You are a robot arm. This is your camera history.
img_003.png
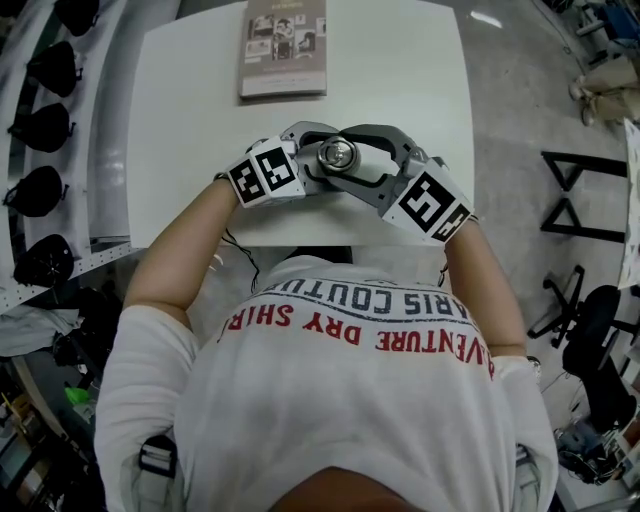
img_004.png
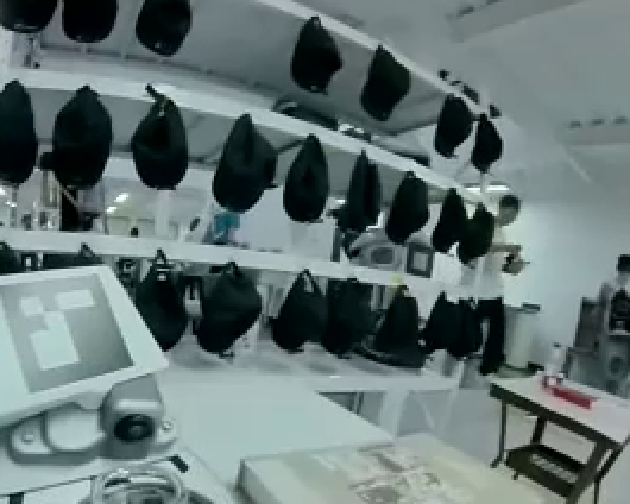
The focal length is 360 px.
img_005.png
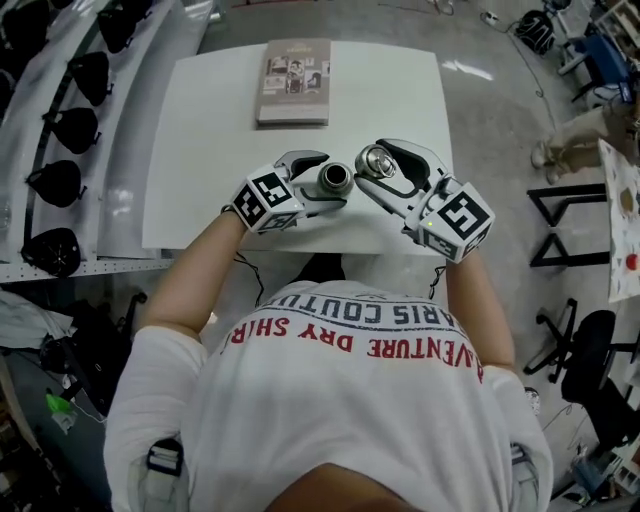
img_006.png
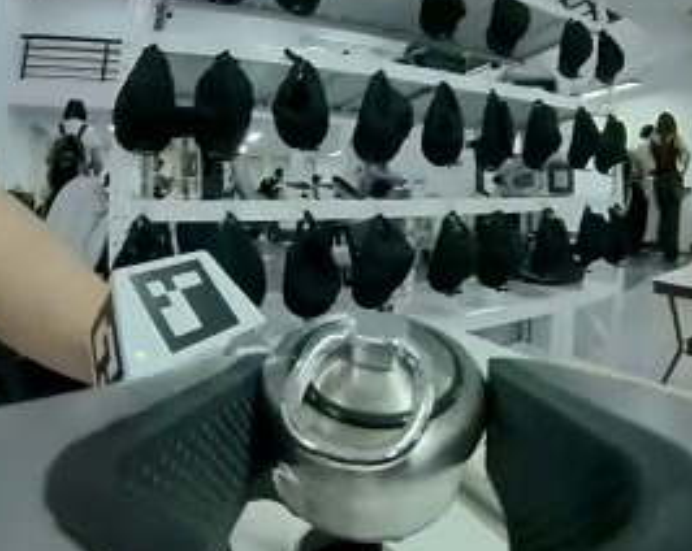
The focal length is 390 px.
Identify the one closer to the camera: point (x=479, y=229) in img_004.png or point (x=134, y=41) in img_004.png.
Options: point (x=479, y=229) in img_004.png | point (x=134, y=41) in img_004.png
point (x=134, y=41) in img_004.png
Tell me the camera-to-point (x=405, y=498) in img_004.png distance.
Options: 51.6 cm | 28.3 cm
28.3 cm
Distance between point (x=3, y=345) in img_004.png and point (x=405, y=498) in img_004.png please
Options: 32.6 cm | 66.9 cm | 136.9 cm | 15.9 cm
32.6 cm
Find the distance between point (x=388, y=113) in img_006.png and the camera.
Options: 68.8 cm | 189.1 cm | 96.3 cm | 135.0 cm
96.3 cm
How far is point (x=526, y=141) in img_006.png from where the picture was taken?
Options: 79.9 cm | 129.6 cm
129.6 cm
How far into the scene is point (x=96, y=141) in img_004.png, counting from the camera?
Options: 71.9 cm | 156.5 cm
71.9 cm
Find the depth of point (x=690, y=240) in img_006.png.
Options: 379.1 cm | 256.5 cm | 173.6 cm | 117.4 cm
379.1 cm
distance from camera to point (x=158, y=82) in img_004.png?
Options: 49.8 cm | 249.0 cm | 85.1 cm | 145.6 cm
145.6 cm
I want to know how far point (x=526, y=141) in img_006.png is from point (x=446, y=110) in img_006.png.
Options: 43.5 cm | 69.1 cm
43.5 cm
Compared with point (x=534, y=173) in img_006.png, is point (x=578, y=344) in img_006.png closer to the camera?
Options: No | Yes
No
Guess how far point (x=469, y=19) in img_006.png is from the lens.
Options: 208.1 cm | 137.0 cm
137.0 cm
